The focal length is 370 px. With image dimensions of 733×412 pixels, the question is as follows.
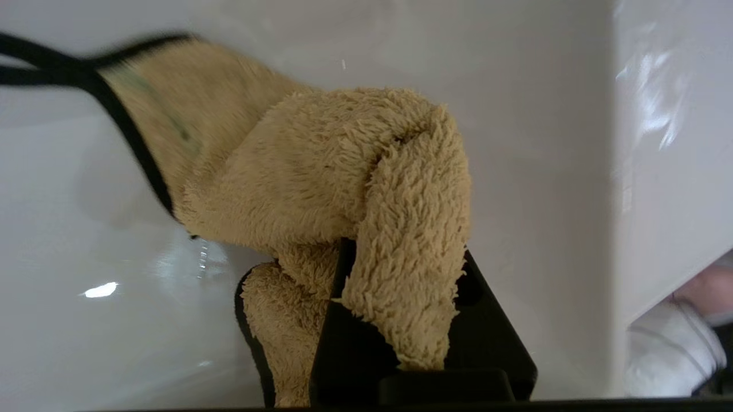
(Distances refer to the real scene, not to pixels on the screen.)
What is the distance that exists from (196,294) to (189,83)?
101 millimetres

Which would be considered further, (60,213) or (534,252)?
(534,252)

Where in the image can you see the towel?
(320,189)

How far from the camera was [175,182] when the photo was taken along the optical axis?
0.167 m

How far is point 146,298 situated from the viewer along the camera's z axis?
176 mm

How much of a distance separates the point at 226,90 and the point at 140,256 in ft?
0.290

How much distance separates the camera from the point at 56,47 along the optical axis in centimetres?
15.1

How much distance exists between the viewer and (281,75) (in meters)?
0.177

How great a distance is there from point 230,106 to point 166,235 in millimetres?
70

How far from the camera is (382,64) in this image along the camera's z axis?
186 mm

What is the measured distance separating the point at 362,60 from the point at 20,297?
0.188 metres

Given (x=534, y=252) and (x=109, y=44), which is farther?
(x=534, y=252)

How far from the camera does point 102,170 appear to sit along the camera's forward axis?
16.5 centimetres

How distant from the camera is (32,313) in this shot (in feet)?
0.528

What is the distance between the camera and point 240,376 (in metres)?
0.191

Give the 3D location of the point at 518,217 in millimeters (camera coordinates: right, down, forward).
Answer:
(81, 4, 195)

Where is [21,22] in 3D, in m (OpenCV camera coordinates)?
(-0.136, -0.075, 0.145)
